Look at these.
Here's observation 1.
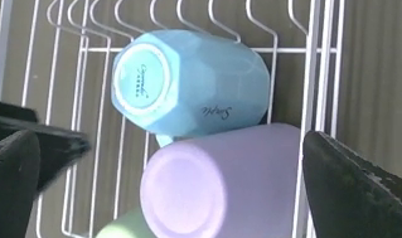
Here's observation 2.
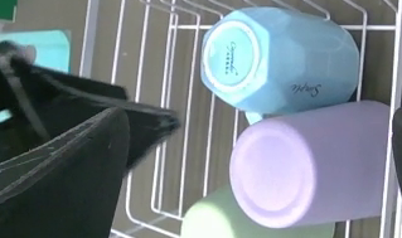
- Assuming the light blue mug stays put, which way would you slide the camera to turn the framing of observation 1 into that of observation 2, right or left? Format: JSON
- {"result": "left"}
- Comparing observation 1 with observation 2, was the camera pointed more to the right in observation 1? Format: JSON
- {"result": "yes"}
